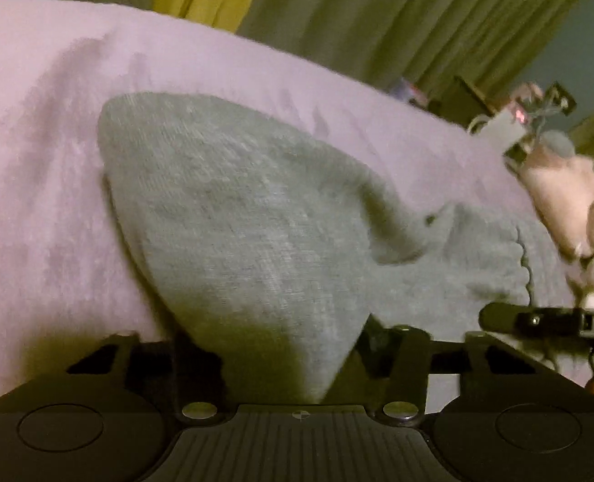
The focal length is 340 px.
(1) Would you say the point at (69,86) is behind the point at (569,131), depth-wise, from the camera's view?
Solution: Nope.
(2) How far off is the point at (571,62) from whoever took this picture?
Solution: 118.7 centimetres.
(3) Depth estimate for the point at (513,132), please.
Solution: 114.0 centimetres.
(4) What's the camera depth reading for the point at (503,140)?
Solution: 117.5 centimetres.
